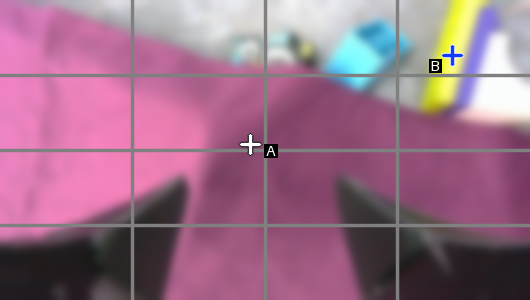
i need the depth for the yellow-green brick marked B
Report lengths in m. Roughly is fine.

0.17 metres

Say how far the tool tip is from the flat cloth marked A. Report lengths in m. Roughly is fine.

0.04 metres

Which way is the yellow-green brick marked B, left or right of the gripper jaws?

Right

